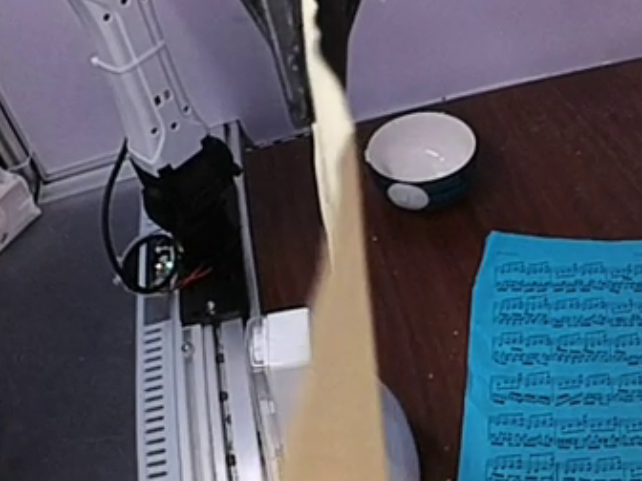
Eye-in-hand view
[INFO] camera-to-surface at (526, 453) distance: 47cm
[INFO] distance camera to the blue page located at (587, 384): 50cm
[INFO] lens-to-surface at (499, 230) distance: 63cm
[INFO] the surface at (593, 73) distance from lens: 78cm
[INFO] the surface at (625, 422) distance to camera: 47cm
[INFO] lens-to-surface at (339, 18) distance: 14cm
